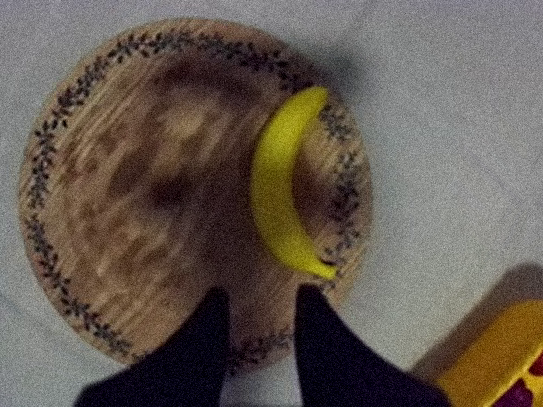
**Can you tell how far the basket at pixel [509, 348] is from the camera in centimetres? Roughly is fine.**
approximately 28 cm

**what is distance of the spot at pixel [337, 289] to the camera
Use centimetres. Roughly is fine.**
approximately 33 cm

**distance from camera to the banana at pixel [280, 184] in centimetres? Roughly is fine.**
approximately 31 cm

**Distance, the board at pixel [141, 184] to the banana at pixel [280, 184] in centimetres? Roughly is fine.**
approximately 12 cm

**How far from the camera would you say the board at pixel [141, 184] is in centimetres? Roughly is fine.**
approximately 34 cm

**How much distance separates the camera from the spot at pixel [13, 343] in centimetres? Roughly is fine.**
approximately 34 cm

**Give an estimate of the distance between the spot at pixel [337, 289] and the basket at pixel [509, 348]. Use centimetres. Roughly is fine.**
approximately 15 cm

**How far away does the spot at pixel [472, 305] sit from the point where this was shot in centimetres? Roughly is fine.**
approximately 35 cm

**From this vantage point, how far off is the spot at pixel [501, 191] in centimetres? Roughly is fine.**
approximately 34 cm

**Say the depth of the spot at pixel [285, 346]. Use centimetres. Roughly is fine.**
approximately 34 cm

